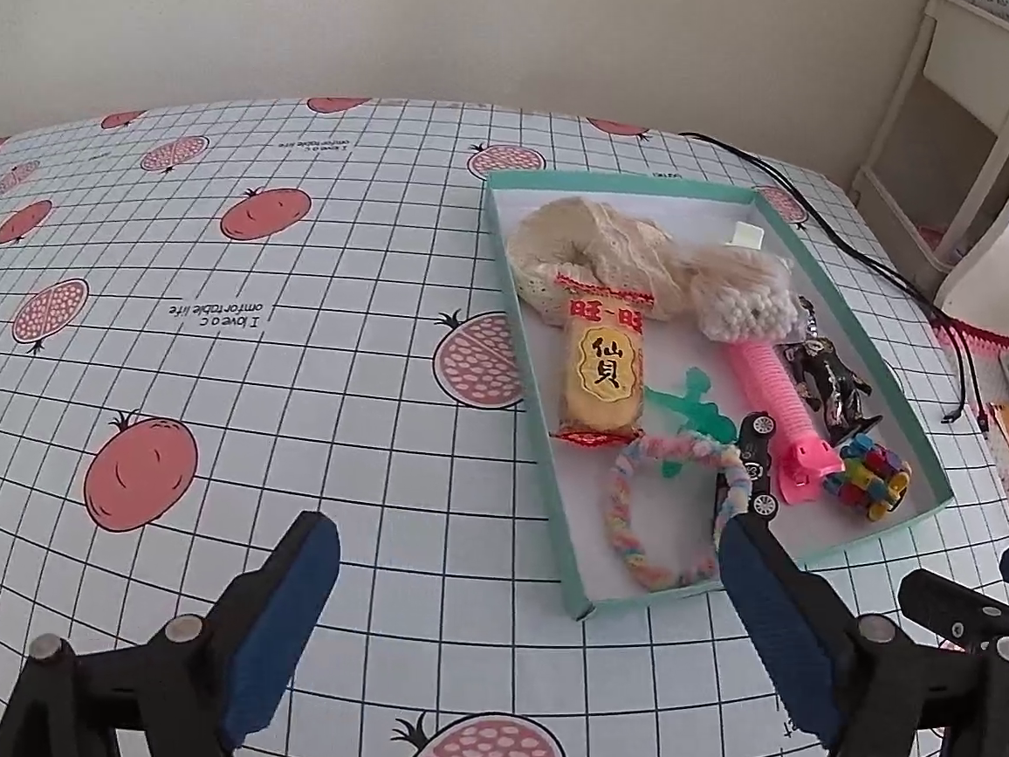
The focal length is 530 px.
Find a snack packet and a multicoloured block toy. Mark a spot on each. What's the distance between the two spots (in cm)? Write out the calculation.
Snack packet: at (603, 335), depth ≈ 26.2 cm
Multicoloured block toy: at (875, 477), depth ≈ 23.0 cm
Difference across the image ≈ 16.2 cm
Depth difference = 26.2 − 23.0 = 3.2 cm
Total distance = √(difference across the image² + depth difference²) = √(16.2² + 3.2²) = 16.5 cm
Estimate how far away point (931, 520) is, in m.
0.245
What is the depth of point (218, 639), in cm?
6.2
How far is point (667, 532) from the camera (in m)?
0.223
